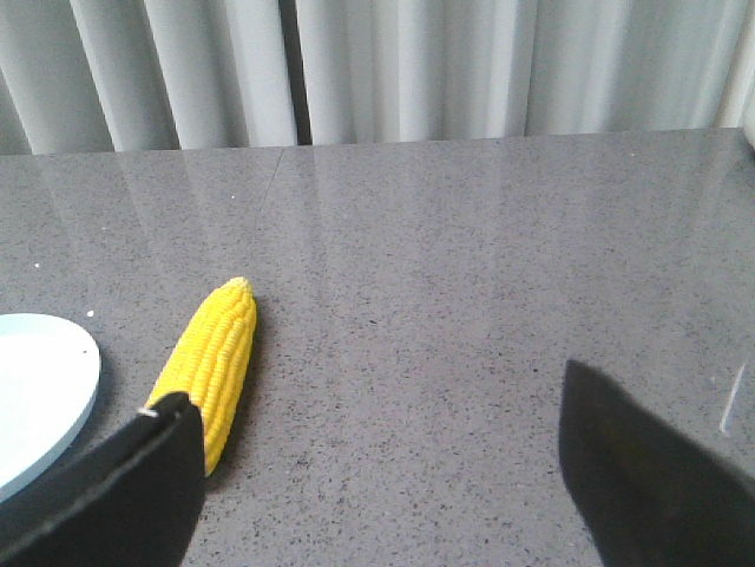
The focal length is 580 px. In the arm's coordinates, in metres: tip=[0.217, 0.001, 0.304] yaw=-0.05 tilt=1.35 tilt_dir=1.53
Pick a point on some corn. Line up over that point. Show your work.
Corn: pixel (214, 360)
Where the gripper would land: below the picture
Error right in the picture ≈ -0.116 m
Error up in the picture ≈ 0.191 m
Picture right, in the arm's axes = (cos(yaw), sin(yaw)) = (cos(-0.05), sin(-0.05)) = (0.999, -0.050)
Picture up, in the arm's axes = (-sin(yaw), cos(yaw)) = (0.050, 0.999)
Move = error right × picture right + error up × picture up = -0.116 × (0.999, -0.050) + 0.191 × (0.050, 0.999) = (-0.106, 0.197) m
Goal = tip + move = (0.217, 0.001) + (-0.106, 0.197) = (0.111, 0.198) m
Length of the move = √((-0.106)² + 0.197²) = 0.224 m
Lined up before moving (within 0.02 m)? 0.224 ≥ 0.02, so no
